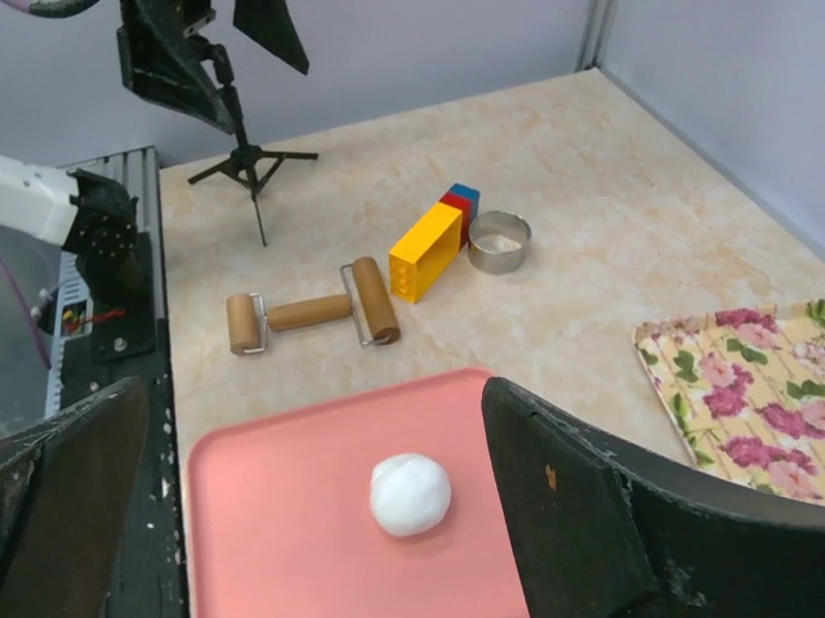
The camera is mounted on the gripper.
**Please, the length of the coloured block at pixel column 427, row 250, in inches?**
4.5 inches

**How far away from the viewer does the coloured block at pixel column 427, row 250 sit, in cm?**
57.4 centimetres

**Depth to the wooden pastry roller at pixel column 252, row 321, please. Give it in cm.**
59.0 centimetres

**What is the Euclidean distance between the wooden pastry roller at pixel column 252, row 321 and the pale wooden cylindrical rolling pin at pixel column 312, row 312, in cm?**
6.5 centimetres

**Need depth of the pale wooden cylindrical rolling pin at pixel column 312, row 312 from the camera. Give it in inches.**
23.4 inches

